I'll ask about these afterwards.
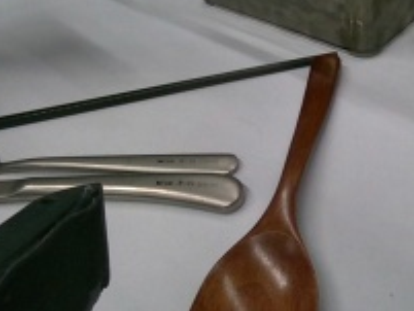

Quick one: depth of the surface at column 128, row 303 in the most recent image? The depth is 0.169 m.
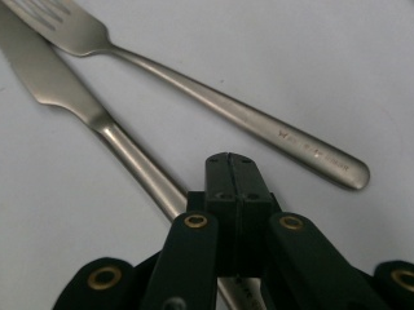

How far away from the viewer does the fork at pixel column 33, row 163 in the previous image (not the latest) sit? Looks like 0.240 m.
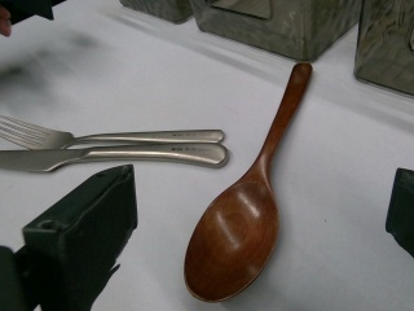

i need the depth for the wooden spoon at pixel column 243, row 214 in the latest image Somewhere near 0.146 m.
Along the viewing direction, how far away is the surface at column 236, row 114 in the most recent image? Its depth is about 0.209 m.
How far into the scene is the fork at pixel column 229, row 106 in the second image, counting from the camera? It's about 0.121 m away.
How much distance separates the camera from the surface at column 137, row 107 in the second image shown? Looks like 0.126 m.
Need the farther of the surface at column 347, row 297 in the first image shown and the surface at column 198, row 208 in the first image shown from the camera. That would be the surface at column 198, row 208 in the first image shown.
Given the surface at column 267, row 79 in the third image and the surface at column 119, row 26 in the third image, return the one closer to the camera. The surface at column 267, row 79 in the third image is nearer the lens.
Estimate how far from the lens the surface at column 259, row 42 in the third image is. It's about 0.247 m away.
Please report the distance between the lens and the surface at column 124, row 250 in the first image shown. I'd estimate 0.188 m.
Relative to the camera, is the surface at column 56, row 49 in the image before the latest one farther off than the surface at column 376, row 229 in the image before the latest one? yep
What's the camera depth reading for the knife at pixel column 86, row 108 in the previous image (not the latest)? Depth: 0.125 m.
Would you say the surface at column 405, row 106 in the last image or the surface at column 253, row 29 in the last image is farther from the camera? The surface at column 253, row 29 in the last image is further.
